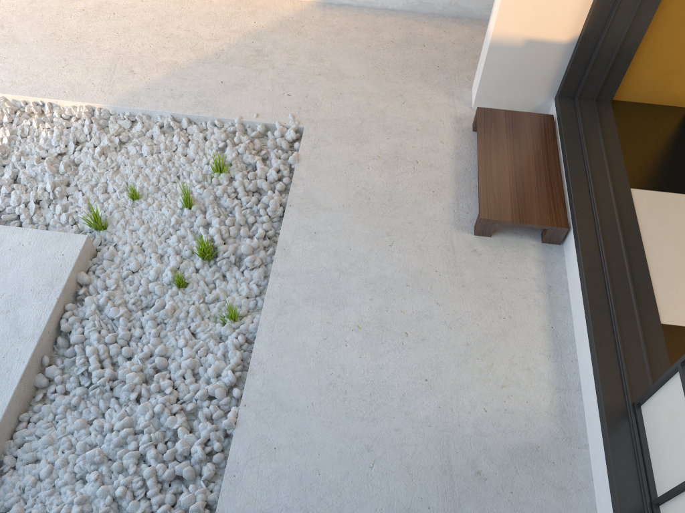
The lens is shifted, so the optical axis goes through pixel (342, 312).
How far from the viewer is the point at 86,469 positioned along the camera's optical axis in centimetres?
182

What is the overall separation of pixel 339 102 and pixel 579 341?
160cm

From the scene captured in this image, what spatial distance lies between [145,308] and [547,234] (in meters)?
1.59

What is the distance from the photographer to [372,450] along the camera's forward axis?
6.16ft

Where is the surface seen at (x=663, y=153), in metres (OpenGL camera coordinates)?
(1.38, 0.68, -2.54)

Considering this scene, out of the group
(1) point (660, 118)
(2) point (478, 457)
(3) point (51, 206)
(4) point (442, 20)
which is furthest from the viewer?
(4) point (442, 20)

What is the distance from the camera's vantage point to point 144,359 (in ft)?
6.74

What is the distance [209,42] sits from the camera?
3083mm

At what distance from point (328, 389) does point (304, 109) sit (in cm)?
148

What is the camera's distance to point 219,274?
227cm

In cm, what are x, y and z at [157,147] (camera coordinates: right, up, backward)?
(-83, 74, -264)

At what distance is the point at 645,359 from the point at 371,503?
39.7 inches

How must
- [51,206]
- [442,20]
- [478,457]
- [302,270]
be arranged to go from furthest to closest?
[442,20]
[51,206]
[302,270]
[478,457]

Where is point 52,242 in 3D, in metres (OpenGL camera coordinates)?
(-1.09, 0.26, -2.22)

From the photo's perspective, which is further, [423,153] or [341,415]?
[423,153]

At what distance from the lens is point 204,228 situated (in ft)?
7.84

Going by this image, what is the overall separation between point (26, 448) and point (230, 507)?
677 mm

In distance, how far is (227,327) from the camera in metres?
2.12

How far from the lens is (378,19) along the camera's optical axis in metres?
3.27

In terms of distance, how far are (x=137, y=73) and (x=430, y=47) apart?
151 cm

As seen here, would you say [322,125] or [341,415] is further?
[322,125]

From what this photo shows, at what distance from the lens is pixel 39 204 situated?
2424mm
